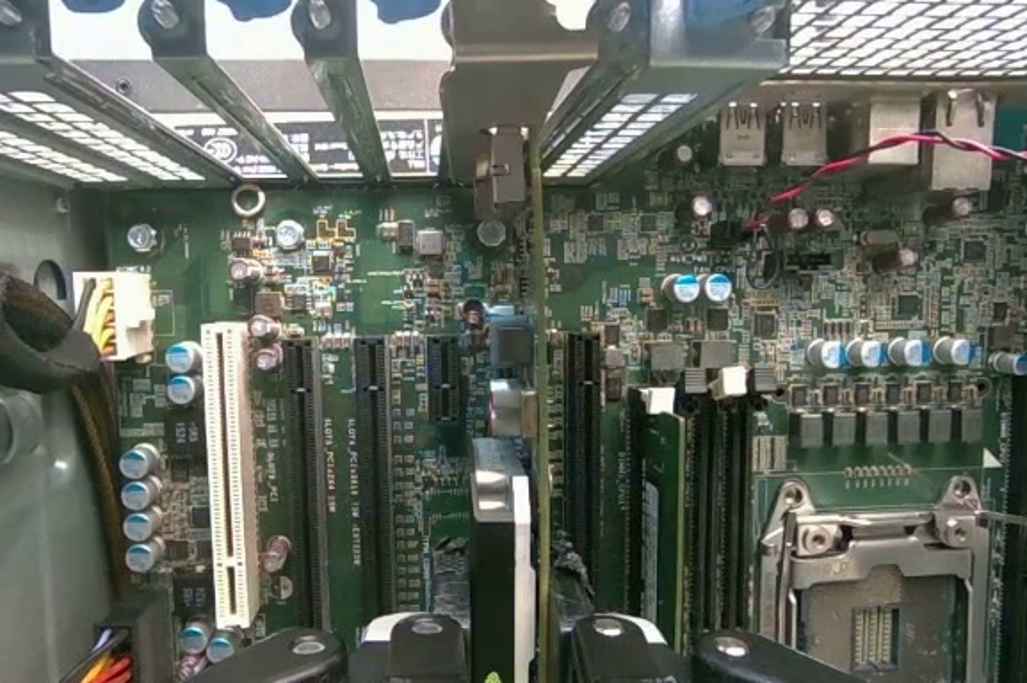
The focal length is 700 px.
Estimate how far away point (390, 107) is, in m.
0.127
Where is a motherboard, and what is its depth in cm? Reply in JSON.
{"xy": [775, 406], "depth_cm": 21.5}
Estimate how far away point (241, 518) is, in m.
0.197
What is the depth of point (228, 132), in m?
0.151
